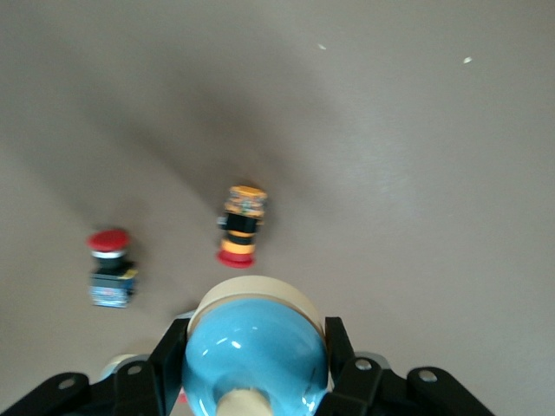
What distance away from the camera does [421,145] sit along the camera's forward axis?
31.2 centimetres

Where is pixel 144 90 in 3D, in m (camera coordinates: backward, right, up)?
(-0.316, -0.128, 0.113)

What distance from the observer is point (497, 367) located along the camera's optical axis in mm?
371

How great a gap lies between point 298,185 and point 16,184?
0.299 m

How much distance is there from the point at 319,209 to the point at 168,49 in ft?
0.675

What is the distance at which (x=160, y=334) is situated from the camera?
39.3 cm

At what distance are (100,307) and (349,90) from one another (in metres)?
0.362

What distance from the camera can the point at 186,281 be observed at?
1.216ft

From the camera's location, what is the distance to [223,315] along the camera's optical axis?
0.416ft

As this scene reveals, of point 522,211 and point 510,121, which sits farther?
point 522,211

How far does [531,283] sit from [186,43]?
1.356ft

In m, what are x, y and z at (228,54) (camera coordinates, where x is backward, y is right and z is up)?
(-0.302, -0.046, 0.140)

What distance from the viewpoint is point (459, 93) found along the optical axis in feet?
0.974

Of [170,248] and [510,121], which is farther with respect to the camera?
[170,248]

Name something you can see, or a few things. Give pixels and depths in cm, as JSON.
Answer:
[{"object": "blue bell", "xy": [257, 347], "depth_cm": 11.8}]

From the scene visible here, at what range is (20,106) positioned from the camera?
32.9 cm

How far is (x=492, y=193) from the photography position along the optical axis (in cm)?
31.9

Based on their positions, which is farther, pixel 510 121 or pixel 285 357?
pixel 510 121
